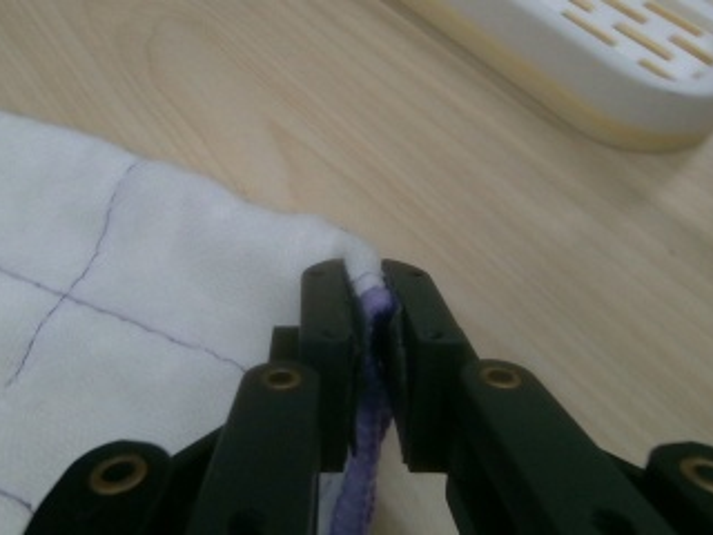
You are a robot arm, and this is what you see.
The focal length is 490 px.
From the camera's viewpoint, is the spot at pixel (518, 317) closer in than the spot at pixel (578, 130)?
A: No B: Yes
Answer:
B
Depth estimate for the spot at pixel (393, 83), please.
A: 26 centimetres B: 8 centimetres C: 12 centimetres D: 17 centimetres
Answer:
D
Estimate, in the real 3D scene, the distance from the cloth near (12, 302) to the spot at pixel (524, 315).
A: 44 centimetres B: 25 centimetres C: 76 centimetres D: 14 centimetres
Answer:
D
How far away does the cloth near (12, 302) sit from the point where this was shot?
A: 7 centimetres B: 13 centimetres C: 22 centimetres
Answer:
B
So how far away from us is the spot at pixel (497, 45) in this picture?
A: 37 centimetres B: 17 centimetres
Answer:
B
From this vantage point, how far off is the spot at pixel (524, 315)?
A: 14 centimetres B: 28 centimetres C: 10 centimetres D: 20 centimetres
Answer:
A
